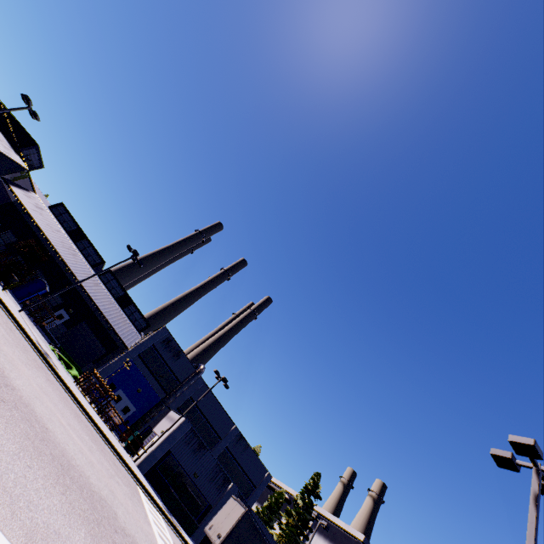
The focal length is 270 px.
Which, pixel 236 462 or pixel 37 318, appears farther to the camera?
pixel 236 462

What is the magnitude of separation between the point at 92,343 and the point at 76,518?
35222 mm

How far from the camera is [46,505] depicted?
230 inches

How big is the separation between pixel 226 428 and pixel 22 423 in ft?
104

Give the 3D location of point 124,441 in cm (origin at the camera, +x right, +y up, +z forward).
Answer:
(-1451, -1669, 2677)

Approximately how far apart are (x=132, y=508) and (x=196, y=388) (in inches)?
873

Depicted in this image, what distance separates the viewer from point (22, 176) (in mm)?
32438

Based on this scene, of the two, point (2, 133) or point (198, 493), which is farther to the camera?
point (2, 133)

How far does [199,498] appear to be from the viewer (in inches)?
978

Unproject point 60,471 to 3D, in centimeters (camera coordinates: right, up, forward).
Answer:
(-613, -578, 789)

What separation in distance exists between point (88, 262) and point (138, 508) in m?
36.4

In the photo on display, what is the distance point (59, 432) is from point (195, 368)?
86.9 feet

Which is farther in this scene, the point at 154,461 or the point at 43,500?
the point at 154,461

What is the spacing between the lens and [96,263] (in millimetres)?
41438

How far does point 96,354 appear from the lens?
36.2 m

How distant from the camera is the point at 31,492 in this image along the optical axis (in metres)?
5.64

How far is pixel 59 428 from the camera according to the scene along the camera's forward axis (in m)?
10.8

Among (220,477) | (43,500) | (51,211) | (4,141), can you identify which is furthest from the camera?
(51,211)

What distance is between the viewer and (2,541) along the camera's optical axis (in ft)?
13.1

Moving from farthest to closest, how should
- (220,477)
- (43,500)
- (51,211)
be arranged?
1. (51,211)
2. (220,477)
3. (43,500)

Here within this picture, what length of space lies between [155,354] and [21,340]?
1788cm

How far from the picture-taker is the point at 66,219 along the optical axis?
40844 millimetres

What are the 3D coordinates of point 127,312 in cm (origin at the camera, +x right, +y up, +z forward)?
(-2223, -623, 4197)
